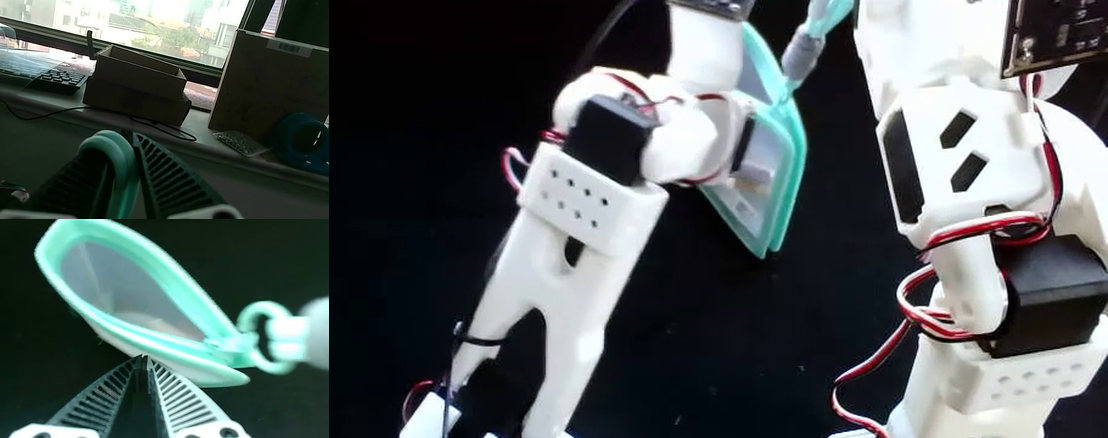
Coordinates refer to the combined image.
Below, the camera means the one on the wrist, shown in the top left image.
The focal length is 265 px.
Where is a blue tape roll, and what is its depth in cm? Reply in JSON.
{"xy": [303, 140], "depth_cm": 49.1}
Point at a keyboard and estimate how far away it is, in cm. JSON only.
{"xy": [48, 78], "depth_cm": 54.1}
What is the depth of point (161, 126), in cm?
49.6
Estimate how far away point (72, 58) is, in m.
0.782
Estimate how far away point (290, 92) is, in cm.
49.8
